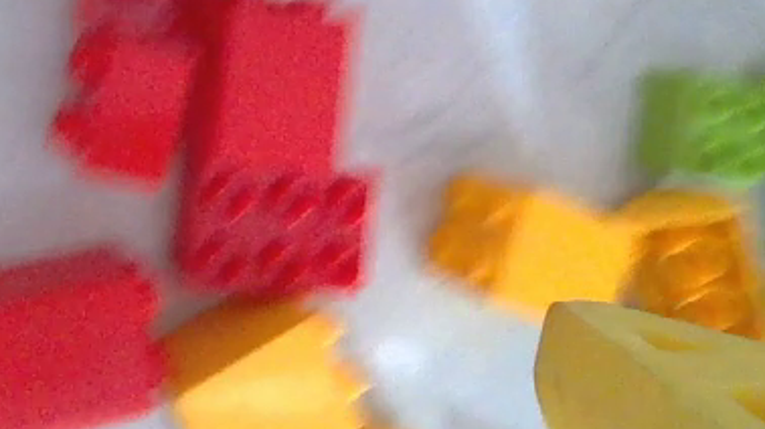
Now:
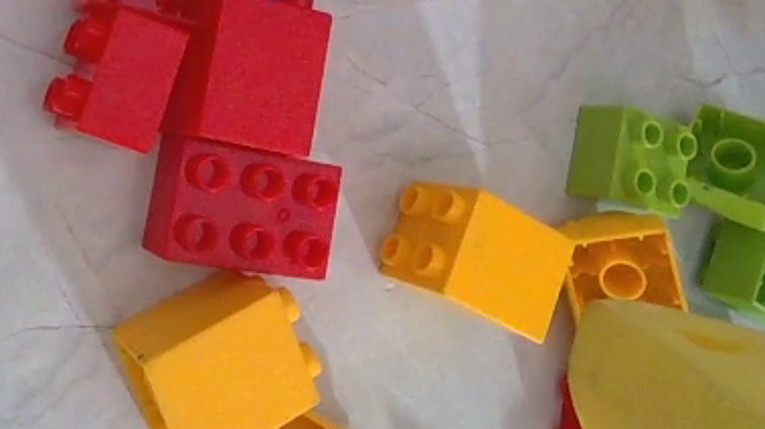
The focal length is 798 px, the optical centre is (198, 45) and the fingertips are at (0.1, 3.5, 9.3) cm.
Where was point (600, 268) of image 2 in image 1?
[658, 256]
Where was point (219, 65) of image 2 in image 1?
[232, 85]
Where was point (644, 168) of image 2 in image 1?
[711, 143]
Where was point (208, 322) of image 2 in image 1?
[234, 357]
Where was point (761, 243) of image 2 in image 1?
out of view
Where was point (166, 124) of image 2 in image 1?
[182, 144]
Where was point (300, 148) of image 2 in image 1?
[326, 163]
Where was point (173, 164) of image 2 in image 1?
[191, 190]
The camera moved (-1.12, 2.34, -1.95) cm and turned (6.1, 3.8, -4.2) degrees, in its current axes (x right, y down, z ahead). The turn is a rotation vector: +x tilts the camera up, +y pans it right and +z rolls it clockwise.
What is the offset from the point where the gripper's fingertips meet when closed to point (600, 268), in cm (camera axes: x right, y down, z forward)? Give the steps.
Same point in image 1: (658, 256)
Lens distortion: small
Corrected for the turn = (658, 256) rotated by (-6.1, -3.8, 4.2) degrees = (586, 372)
Disparity in y = 372 - 268 = 104 px
Pixels from centre = 372 - 45 = 327 px
Depth = (focal length * move down - pixels from centre * move ahead) / disparity = (798 * 2.34 - 327 * (-1.95)) / 104 = (1867.32 - (-637.65)) / 104 = 2504.97 / 104 = 24.1 cm
Right of the camera ~ 12.3 cm
Down from the camera ~ 6.8 cm
From the fingertips = (right, down, depth) - fingertips = (12.3, 6.8, 24.1) - (0.1, 3.5, 9.3) = (12.2, 3.3, 14.8) cm
Between the fingers? no
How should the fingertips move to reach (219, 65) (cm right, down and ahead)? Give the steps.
Same point in image 1: (232, 85)
Lens distortion: small
Corrected for the turn = (232, 85) rotated by (-6.1, -3.8, 4.2) degrees = (173, 171)
Disparity in y = 171 - 65 = 106 px
Pixels from centre = 171 - 45 = 126 px
Depth = (focal length * move down - pixels from centre * move ahead) / disparity = (798 * 2.34 - 126 * (-1.95)) / 106 = (1867.32 - (-245.7)) / 106 = 2113.02 / 106 = 19.9 cm
Right of the camera = (x - centre x) * depth / focal length = (219 - 198) * 19.9 / 798 = 0.5 cm
Down from the camera = (y - centre y) * depth / focal length = (65 - 45) * 19.9 / 798 = 0.5 cm
From the fingertips = (right, down, depth) - fingertips = (0.5, 0.5, 19.9) - (0.1, 3.5, 9.3) = (0.4, -3.0, 10.6) cm
Between the fingers? no
